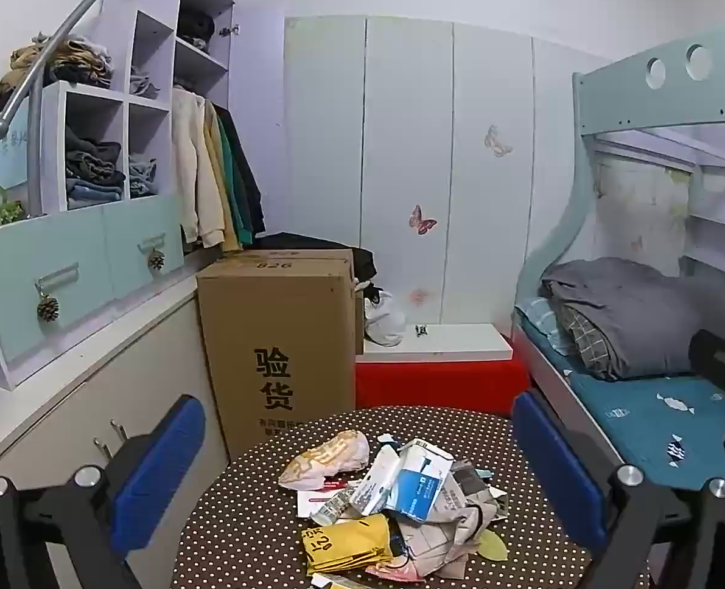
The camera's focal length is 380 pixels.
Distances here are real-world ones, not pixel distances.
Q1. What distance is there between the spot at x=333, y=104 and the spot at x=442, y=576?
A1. 162 centimetres

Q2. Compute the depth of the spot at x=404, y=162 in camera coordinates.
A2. 154 centimetres

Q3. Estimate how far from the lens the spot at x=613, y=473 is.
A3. 7 centimetres

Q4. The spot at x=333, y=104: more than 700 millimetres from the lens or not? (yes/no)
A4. Yes

